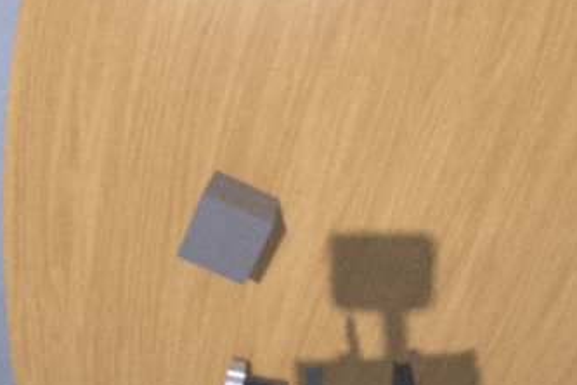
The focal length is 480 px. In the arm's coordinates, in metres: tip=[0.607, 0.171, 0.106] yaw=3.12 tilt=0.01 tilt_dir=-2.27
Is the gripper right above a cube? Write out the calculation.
Cube: pixel (229, 228)
Where the gripper would land: (331, 183)
Offset right in the image ≈ -0.059 m
Offset up in the image ≈ -0.008 m
Image right, in the arm's axes = (cos(yaw), sin(yaw)) = (cos(3.12), sin(3.12)) = (-1.000, 0.022)
Image up, in the arm's axes = (-sin(yaw), cos(yaw)) = (-0.022, -1.000)
Move = offset right · image right + offset up · image up = -0.059 · (-1.000, 0.022) + (-0.008) · (-0.022, -1.000) = (0.059, 0.007) m
Target = tip + move = (0.607, 0.171) + (0.059, 0.007) = (0.666, 0.178) m
Length of the move = √(0.059² + 0.007²) = 0.059 m
Lined up (within 0.02 m)? 0.059 ≥ 0.02, so no
